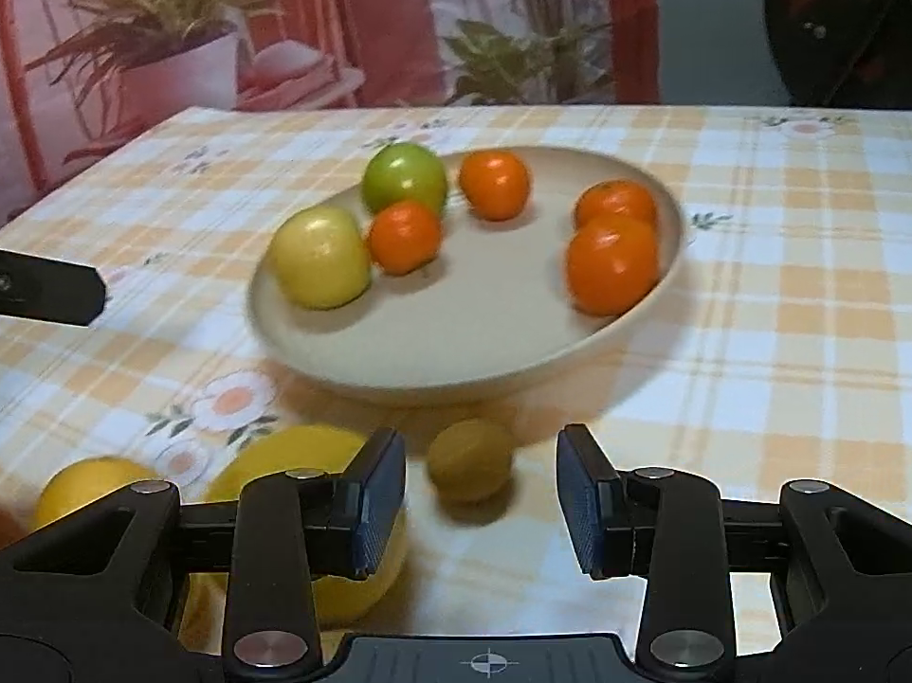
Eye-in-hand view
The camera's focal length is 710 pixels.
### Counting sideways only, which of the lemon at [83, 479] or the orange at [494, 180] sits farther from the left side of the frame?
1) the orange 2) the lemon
1

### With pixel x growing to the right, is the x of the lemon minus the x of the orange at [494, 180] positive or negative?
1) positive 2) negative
2

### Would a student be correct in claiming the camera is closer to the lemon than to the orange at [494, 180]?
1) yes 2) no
1

